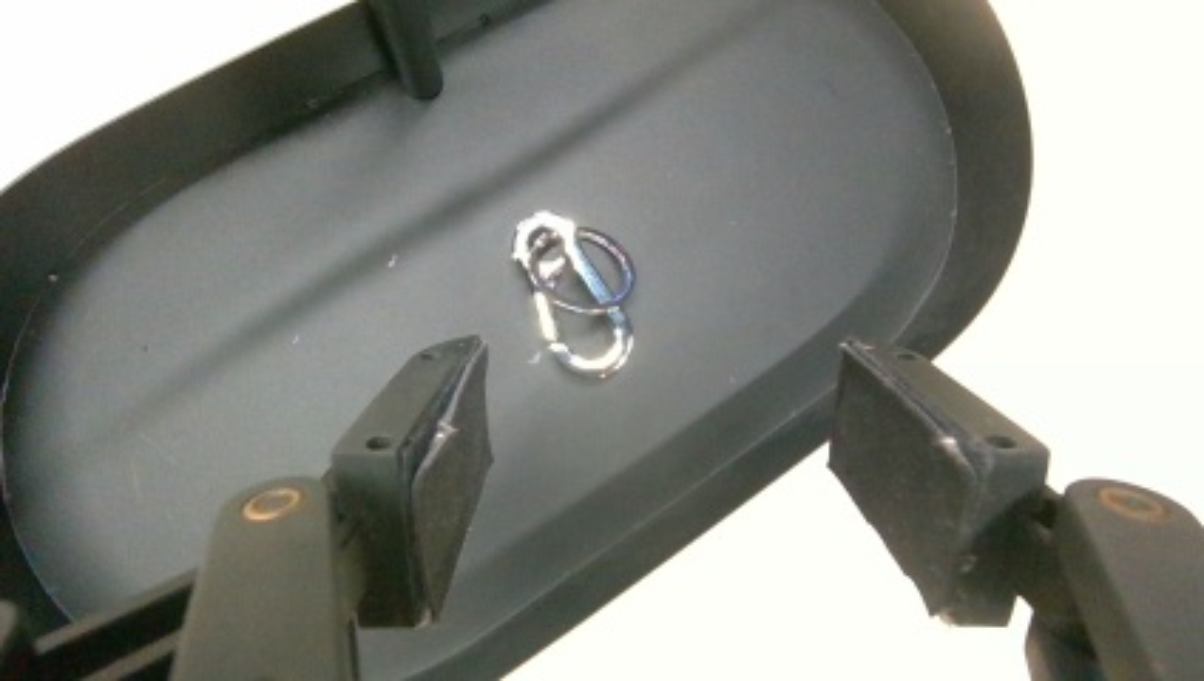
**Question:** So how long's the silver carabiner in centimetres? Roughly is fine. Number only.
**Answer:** 5

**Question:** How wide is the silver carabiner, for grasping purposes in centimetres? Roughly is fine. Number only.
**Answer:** 3

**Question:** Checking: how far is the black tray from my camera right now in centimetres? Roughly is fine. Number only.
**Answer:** 17

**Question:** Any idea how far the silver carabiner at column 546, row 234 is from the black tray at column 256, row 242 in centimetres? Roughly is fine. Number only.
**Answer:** 8

